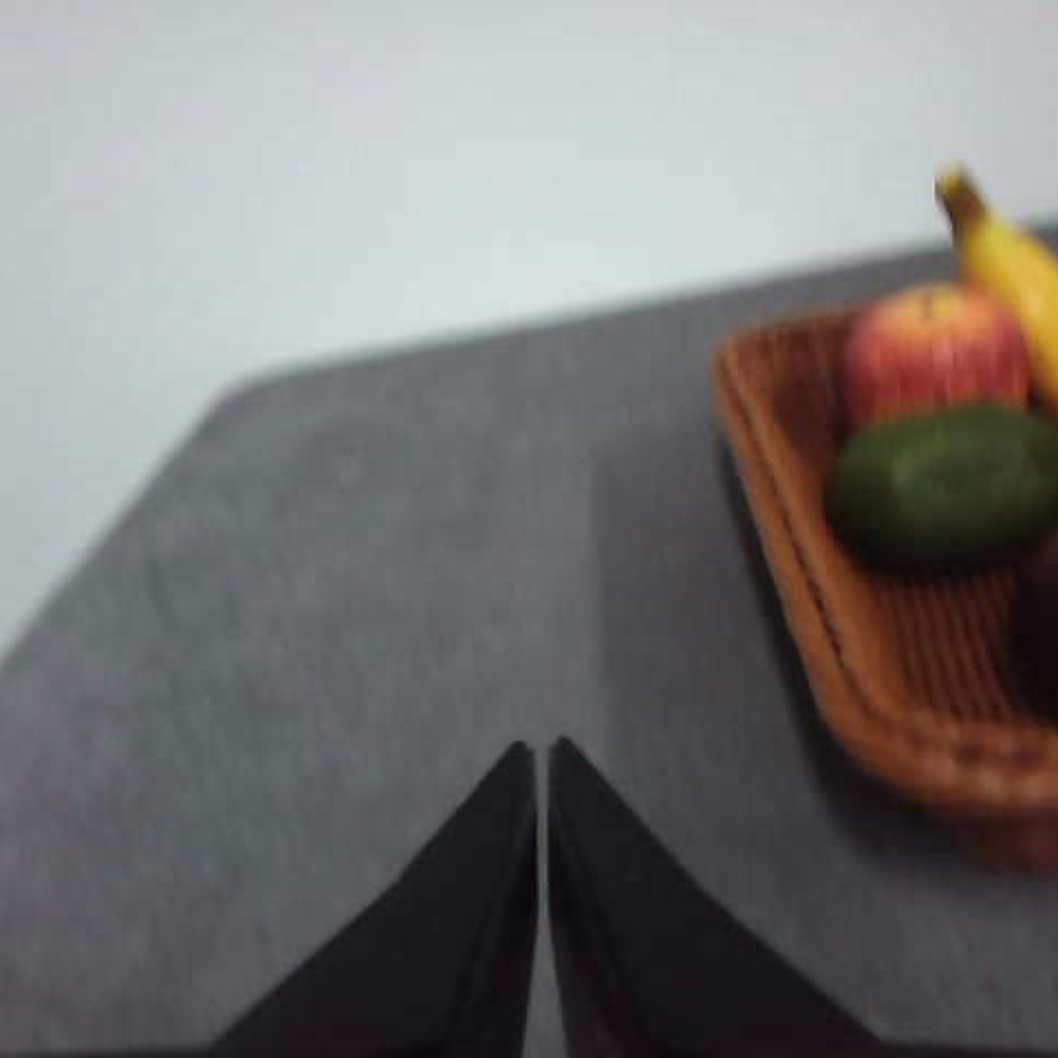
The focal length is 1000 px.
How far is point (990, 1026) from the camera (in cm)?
21.7
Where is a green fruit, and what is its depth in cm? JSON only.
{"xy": [951, 486], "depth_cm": 31.4}
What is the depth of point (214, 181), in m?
0.686
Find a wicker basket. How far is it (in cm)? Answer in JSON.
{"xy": [902, 651], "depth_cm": 31.0}
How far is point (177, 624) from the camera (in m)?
0.442
